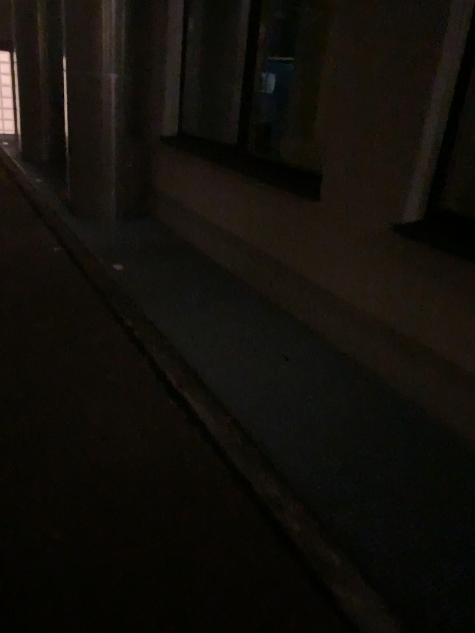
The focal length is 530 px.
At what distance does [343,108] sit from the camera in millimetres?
2943

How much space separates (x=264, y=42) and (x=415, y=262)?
2.36 metres

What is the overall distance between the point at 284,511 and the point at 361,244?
5.19ft

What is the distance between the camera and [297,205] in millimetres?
3420

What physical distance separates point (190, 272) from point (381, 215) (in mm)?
1764

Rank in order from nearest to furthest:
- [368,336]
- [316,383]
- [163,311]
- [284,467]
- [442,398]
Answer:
[284,467]
[442,398]
[316,383]
[368,336]
[163,311]

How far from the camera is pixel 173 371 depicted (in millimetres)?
2756

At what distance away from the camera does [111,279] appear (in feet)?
12.5

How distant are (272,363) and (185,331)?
59 cm

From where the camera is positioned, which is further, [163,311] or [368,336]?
[163,311]

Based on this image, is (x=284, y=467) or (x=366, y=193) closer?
(x=284, y=467)

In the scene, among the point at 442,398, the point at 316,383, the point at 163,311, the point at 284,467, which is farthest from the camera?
the point at 163,311

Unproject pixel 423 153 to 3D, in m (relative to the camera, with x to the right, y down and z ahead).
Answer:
(0.88, -0.74, 2.49)

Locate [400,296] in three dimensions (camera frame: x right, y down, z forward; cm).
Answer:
(84, -7, 270)

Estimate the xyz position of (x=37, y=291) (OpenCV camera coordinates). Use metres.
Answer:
(-1.35, -0.12, 3.59)

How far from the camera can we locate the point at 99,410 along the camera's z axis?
2.40 metres

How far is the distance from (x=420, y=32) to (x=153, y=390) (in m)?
2.08

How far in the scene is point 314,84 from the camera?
397 cm

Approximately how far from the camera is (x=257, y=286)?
12.9ft

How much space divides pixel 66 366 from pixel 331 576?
1.68 metres

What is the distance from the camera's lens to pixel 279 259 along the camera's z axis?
364cm

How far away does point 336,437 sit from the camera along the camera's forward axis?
7.67ft
